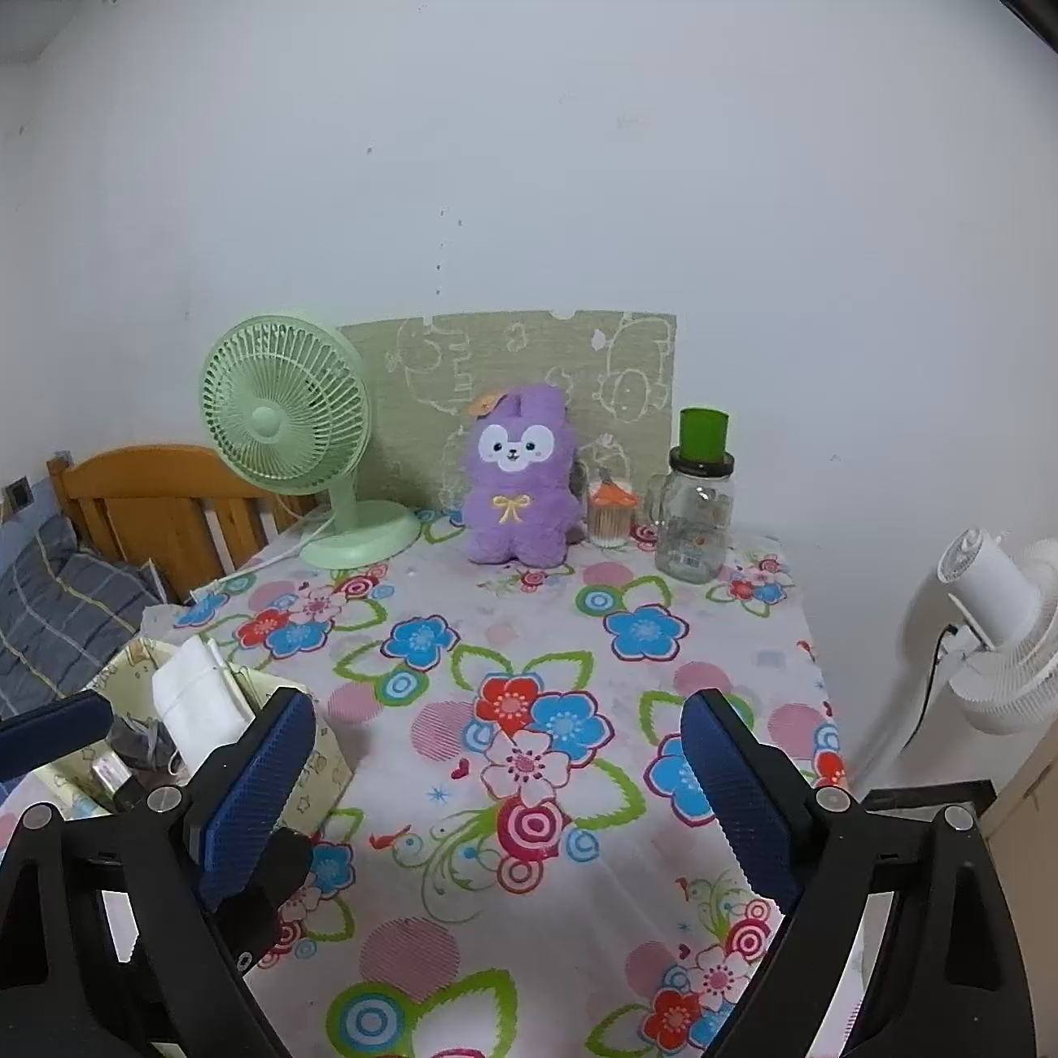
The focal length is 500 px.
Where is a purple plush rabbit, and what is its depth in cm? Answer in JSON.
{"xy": [519, 481], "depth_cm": 56.9}
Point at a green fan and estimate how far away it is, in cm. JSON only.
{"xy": [286, 432], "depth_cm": 48.8}
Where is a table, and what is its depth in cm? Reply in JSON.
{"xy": [583, 815], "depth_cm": 30.8}
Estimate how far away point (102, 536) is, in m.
1.039
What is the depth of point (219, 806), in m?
0.068
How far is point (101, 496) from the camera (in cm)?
96.1
